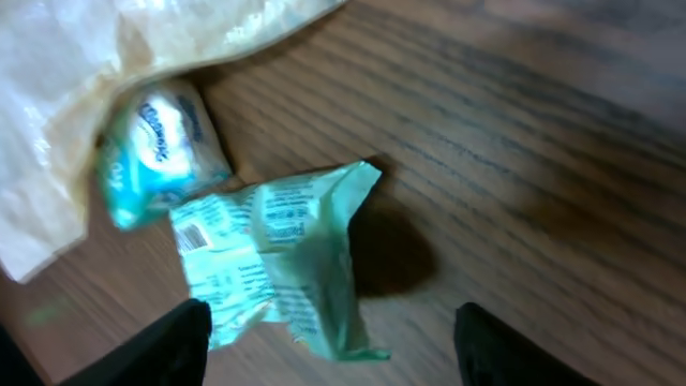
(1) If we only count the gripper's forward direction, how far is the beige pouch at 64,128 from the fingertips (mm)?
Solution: 75
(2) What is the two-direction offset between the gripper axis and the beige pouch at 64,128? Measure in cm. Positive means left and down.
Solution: +12.0, -3.4
